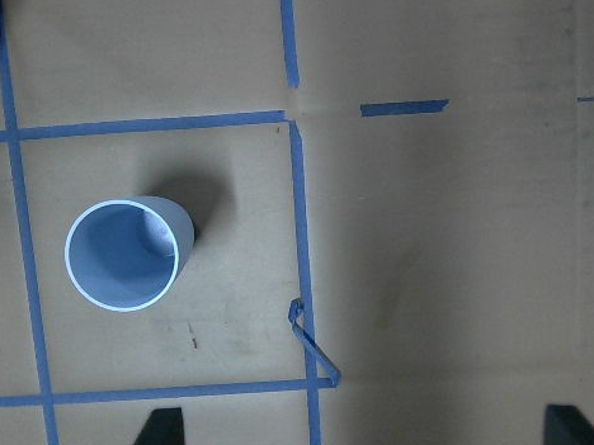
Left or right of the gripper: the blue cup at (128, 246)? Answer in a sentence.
To line up with the blue cup at (128, 246), the gripper must shift left.
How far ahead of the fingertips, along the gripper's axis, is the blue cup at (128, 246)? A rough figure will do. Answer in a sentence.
Looking down the gripper's axis, the fingertips are behind the blue cup at (128, 246) by 13 inches.
